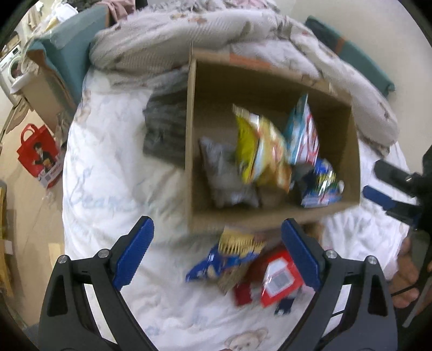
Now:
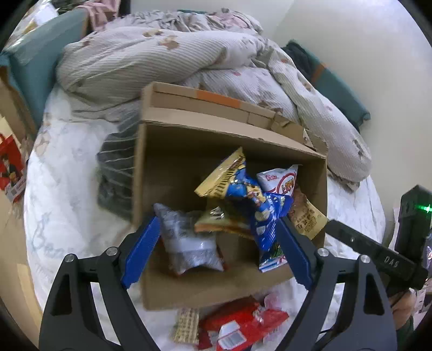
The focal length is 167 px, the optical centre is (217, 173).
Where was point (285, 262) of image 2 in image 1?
[324, 205]
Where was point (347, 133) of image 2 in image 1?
[372, 96]
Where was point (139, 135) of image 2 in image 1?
[192, 68]
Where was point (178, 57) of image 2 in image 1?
[208, 31]
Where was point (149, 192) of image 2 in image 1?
[195, 133]
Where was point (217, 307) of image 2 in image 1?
[259, 253]
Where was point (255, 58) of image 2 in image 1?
[277, 31]
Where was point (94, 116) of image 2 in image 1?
[135, 86]
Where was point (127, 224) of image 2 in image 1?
[172, 167]
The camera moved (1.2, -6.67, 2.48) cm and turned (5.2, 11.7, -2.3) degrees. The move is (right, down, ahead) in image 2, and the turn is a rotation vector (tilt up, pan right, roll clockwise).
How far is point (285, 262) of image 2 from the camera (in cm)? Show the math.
Match in image 1: (324, 205)
Lens distortion: too large to triangulate
Depth ≈ 23.3 cm
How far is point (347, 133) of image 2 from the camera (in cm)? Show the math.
Match in image 1: (372, 96)
Lens distortion: too large to triangulate
Depth ≈ 38.2 cm
